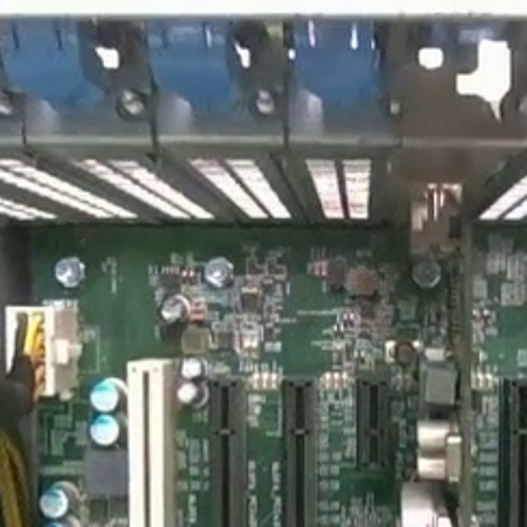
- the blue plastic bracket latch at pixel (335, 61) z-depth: 0.119 m
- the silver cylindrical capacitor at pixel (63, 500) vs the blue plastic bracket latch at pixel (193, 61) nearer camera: the blue plastic bracket latch
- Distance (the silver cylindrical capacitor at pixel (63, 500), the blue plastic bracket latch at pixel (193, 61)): 0.153 m
